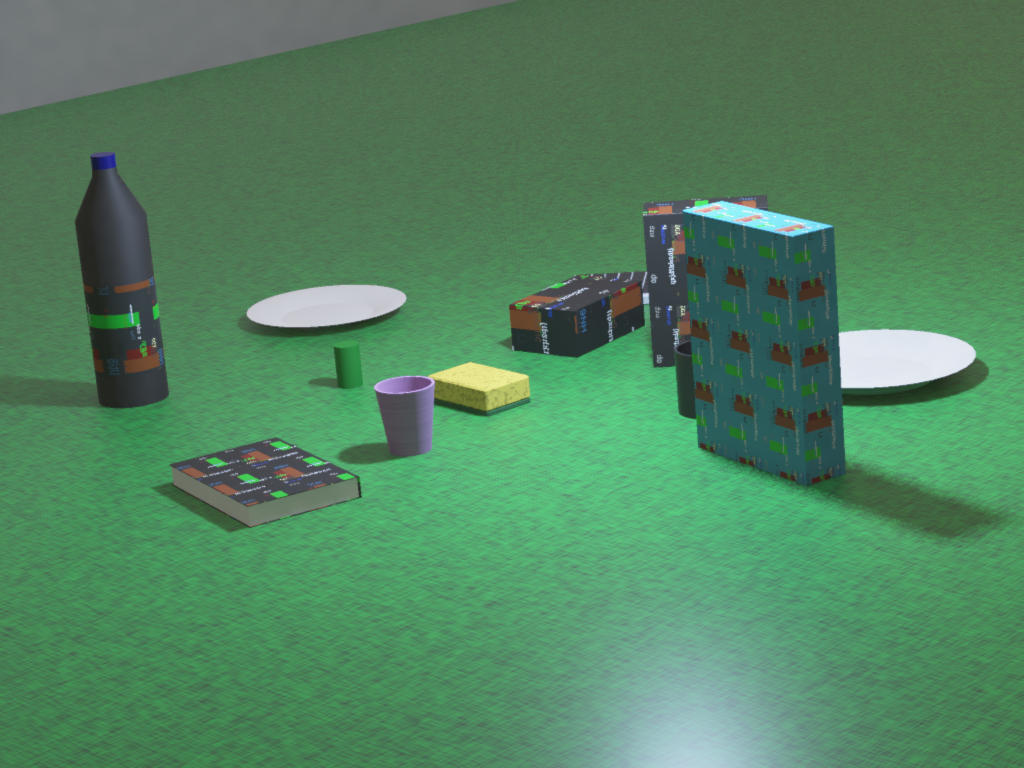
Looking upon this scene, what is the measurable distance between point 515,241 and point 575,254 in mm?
145

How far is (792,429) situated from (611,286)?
0.673 meters

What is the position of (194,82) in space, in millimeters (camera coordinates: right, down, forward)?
(-692, -657, 5574)

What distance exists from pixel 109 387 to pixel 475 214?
1.038 meters

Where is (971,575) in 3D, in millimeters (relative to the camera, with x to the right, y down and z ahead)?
(429, 179, 2387)

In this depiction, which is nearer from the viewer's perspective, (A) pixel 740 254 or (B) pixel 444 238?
(A) pixel 740 254

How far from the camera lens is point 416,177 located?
4.382 meters

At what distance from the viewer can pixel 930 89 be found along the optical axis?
4.771 m

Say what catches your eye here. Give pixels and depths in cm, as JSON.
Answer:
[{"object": "sponge", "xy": [480, 389], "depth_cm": 299.8}, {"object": "box", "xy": [765, 340], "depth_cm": 267.3}]

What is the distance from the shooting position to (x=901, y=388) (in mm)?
2940

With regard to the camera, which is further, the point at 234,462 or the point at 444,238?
the point at 444,238

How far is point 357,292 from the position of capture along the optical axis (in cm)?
358.2

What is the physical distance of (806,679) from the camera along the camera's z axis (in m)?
2.187

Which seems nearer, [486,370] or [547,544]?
[547,544]

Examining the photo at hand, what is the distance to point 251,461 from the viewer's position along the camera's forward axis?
2.829 metres

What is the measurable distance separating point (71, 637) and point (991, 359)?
47.43 inches

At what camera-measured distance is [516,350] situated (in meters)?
3.265

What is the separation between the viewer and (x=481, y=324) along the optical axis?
3.408 metres
